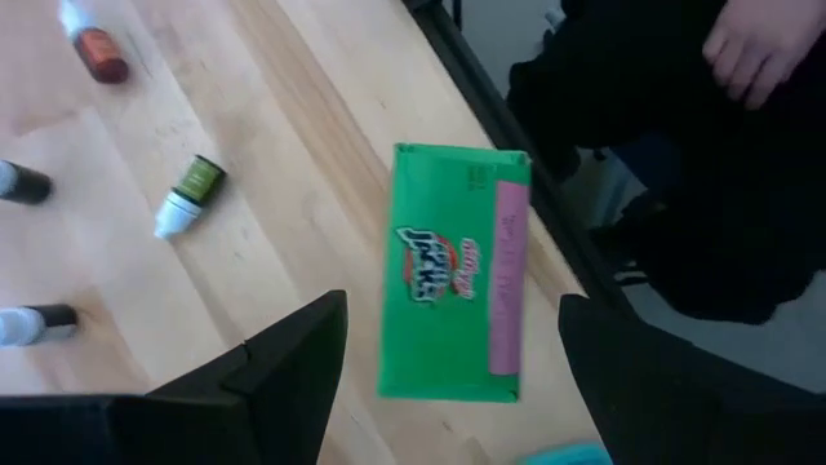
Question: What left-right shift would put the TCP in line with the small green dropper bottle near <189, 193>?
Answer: left 12.8 centimetres

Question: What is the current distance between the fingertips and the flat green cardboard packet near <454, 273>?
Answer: roughly 1.1 centimetres

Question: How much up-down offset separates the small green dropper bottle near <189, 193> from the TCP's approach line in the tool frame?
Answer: up 0.3 centimetres

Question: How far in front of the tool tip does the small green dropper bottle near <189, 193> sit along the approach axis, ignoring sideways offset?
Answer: roughly 11.3 centimetres

